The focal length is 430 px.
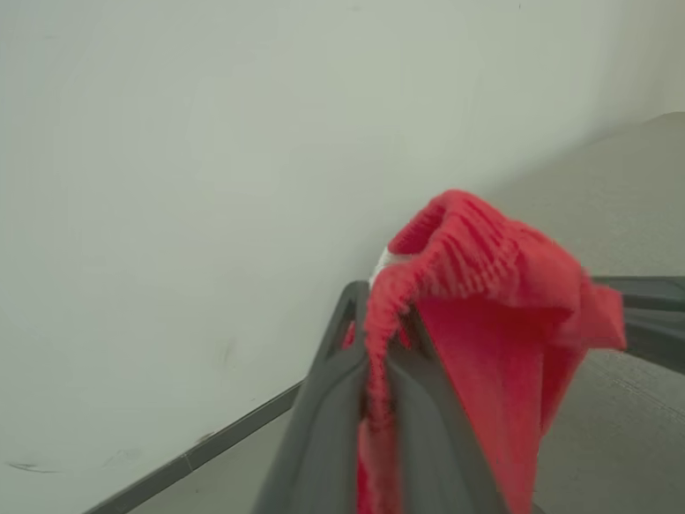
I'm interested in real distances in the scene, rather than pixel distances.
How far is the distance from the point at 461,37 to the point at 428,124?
0.131m

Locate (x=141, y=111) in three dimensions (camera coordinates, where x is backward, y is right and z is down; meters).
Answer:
(-0.422, -0.187, -0.137)

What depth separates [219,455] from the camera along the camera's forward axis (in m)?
0.705

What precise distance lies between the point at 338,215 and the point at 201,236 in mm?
200

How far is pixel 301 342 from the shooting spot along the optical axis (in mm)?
716

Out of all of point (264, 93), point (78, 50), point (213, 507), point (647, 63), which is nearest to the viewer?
point (78, 50)

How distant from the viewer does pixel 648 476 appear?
355 millimetres

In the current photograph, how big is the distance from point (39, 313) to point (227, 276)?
7.76 inches

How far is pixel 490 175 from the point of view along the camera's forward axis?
82.1 cm

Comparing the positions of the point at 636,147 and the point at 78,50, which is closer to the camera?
the point at 78,50

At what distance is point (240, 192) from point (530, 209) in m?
0.387

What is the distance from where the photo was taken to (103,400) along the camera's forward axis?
539 millimetres

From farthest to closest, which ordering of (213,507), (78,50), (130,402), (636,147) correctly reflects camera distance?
1. (636,147)
2. (213,507)
3. (130,402)
4. (78,50)

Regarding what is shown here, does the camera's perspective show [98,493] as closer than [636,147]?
Yes

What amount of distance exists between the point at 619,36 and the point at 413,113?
609 mm

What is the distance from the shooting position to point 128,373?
21.32 inches

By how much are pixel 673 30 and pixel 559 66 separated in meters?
0.520

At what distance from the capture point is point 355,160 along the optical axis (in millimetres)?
607

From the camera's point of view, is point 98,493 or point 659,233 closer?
point 659,233

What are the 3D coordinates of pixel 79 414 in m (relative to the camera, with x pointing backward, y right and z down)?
(-0.526, -0.308, 0.186)

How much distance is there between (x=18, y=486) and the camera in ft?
1.695

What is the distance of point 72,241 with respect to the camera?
43.7cm

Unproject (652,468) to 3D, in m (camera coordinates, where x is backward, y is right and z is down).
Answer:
(-0.350, 0.278, 0.190)
